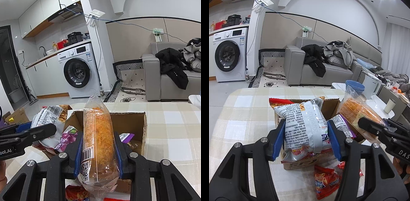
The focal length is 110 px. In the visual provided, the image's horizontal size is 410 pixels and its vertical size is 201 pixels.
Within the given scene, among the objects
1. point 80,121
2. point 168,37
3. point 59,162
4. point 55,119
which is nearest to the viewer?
point 59,162

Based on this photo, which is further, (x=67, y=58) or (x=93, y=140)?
(x=67, y=58)

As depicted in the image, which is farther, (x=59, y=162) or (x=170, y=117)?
(x=170, y=117)

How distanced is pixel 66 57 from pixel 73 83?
51.7 centimetres

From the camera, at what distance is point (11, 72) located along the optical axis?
2557 millimetres

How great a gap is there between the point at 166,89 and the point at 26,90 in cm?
316.3

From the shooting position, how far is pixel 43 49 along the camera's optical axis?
2429 millimetres

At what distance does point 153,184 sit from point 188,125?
262 millimetres

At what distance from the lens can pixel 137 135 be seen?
0.919ft

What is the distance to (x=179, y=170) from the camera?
17.9cm

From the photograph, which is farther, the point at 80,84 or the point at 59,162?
the point at 80,84

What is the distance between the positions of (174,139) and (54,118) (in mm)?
338

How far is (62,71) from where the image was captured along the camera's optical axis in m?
2.036

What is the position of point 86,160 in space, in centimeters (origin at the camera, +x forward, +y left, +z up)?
(8.6, 1.3, -5.3)

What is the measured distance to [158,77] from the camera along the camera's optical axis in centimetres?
114.9

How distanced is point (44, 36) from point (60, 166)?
3.160 meters

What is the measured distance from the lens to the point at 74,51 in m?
1.701

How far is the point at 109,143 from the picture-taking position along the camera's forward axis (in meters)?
0.099

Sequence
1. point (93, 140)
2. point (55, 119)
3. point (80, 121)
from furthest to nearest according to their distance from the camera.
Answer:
point (80, 121) → point (55, 119) → point (93, 140)

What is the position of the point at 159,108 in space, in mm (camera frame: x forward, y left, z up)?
(429, -261, -31)

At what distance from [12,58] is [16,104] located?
145.7 centimetres

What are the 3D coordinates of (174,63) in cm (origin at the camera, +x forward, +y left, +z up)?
(108.3, -91.5, 47.8)

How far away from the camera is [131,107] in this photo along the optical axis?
1.618 feet
